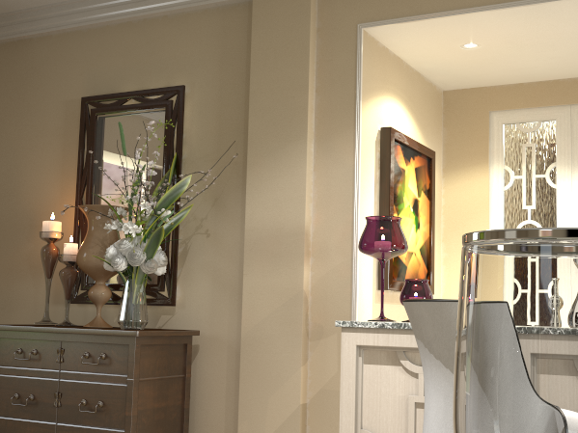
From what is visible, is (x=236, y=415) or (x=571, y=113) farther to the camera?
(x=571, y=113)

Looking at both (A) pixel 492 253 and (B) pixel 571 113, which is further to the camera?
(B) pixel 571 113

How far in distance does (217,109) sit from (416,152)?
932 mm

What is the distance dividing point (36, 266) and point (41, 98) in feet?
2.77

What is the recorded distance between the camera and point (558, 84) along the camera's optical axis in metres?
4.17

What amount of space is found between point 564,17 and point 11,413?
9.05 feet

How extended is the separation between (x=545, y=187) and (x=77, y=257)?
88.1 inches

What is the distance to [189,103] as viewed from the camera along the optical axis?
152 inches

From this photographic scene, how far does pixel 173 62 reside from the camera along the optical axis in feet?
12.9

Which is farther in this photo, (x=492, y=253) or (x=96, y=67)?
(x=96, y=67)

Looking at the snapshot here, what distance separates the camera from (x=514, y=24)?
3418mm

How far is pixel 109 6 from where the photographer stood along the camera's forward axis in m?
4.12

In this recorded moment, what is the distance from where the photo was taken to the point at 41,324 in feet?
13.6

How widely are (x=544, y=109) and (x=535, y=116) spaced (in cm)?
6

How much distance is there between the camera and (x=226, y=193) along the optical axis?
12.2 feet

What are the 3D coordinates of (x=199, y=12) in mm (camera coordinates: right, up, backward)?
(-409, 934, -3900)

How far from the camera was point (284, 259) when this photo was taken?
3.48 meters

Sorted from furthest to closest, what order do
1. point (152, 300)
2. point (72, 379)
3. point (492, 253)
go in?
1. point (152, 300)
2. point (72, 379)
3. point (492, 253)

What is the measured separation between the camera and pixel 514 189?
167 inches

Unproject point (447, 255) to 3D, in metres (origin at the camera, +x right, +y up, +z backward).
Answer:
(0.80, -0.20, -4.34)

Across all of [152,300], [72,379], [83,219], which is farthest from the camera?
[83,219]

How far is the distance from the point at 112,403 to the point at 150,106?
4.50 feet

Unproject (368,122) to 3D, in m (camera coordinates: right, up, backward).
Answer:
(0.33, 0.39, -3.55)
